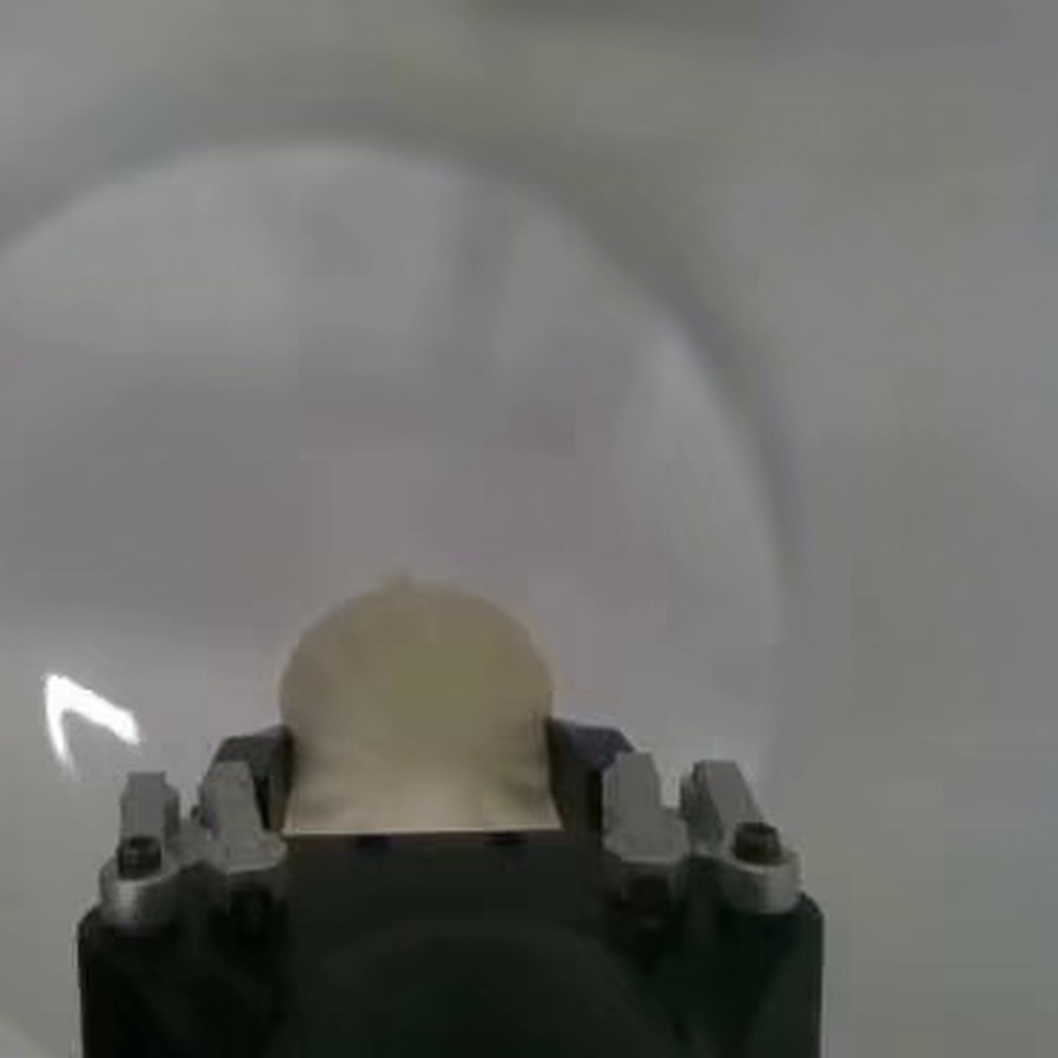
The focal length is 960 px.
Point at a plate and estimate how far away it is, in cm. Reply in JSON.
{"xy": [47, 518], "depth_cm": 31.8}
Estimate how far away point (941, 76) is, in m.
0.364
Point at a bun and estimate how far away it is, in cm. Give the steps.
Location: (418, 705)
Edges: (280, 710), (553, 700)
Apparent size = √((553 - 280)² + (710 - 700)²) = 273 px
Physical size ≈ 6.6 cm
Depth = focal length · physical size / apparent size = 960 · 6.6 / 273 = 23.2 cm
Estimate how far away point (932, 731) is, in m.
0.361
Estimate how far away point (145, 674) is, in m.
0.325
